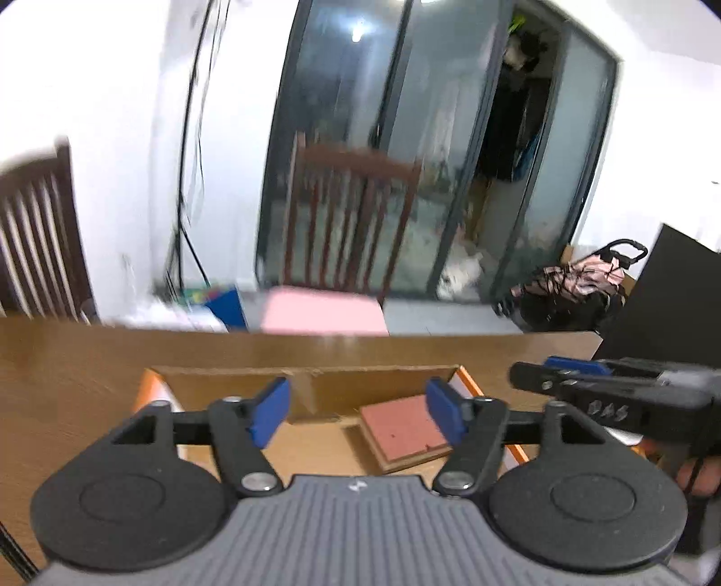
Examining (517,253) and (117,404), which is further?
(517,253)

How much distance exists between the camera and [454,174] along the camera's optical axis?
1.912m

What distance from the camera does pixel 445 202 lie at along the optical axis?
2.006 metres

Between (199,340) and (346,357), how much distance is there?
20.6 centimetres

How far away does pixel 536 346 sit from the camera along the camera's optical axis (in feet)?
1.934

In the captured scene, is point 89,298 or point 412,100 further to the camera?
point 412,100

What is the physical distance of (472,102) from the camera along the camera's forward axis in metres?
1.678

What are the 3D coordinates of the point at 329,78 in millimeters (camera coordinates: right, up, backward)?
(-152, 1168, -1477)

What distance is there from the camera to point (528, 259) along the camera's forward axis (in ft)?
7.890

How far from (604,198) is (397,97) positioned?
6.009ft

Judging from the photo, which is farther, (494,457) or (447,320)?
(447,320)

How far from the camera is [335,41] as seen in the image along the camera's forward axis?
4.474 feet

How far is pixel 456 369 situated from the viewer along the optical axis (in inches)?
14.71

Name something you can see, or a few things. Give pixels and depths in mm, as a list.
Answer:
- open cardboard box (361, 386): 351 mm

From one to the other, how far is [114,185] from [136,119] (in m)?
0.325

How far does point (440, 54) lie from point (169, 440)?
2084mm

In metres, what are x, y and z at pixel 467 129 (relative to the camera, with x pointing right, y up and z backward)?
(0.652, 1.038, -1.767)

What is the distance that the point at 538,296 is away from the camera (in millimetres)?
2024
